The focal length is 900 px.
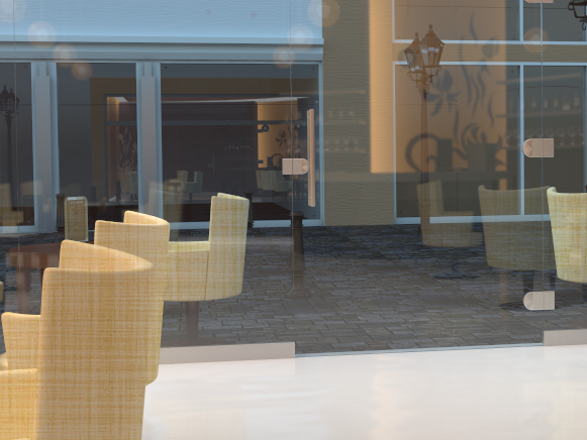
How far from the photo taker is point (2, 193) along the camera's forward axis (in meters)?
5.39

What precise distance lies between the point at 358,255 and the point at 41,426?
13.0 feet

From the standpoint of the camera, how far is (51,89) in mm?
5385

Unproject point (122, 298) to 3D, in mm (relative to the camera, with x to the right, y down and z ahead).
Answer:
(-358, 164, 1913)

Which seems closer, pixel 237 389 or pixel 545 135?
pixel 237 389

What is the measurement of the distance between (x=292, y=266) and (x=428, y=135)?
3.94 ft

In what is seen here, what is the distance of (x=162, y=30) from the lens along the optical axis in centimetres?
544

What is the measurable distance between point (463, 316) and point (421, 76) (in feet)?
5.14

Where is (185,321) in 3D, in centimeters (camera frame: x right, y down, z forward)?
(-66, 62, 556)

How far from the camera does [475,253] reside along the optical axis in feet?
18.8

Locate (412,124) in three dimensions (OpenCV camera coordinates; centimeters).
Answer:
(76, -61, 564)

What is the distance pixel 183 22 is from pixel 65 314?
391 cm

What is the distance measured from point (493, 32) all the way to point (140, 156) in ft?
7.76

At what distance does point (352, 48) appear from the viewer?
5.57 meters

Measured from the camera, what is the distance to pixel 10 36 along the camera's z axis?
5.34 metres

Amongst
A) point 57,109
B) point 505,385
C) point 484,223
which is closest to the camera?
point 505,385

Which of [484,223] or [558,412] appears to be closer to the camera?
[558,412]

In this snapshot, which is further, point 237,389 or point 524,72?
point 524,72

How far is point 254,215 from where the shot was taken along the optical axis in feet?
18.3

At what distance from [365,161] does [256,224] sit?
79 centimetres

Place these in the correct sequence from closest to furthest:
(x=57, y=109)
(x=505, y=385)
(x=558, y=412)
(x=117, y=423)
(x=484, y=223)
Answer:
(x=117, y=423)
(x=558, y=412)
(x=505, y=385)
(x=57, y=109)
(x=484, y=223)

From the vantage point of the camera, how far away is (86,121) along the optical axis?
17.8 feet

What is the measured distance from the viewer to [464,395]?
184 inches
